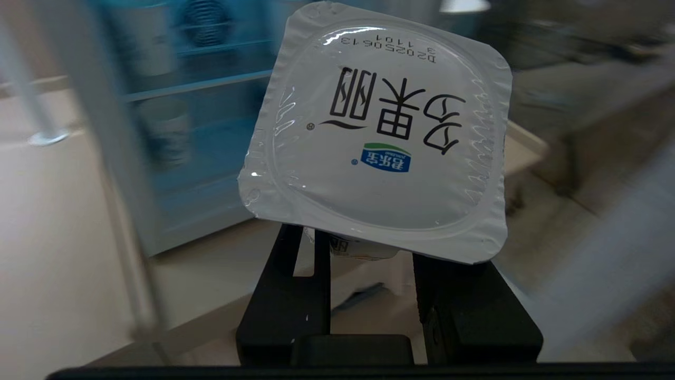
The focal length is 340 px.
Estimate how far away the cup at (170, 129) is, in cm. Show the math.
True size ≈ 6.4 cm
Edge pixels: (148, 137), (191, 123)
Size in pixels = √((191 - 148)² + (137 - 123)²) = 45 px
Depth = focal length × true size / size in pixels = 340 × 6.4 / 45 = 48.4 cm
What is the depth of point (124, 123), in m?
0.345
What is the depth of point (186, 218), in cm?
48.0
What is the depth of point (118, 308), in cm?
42.8
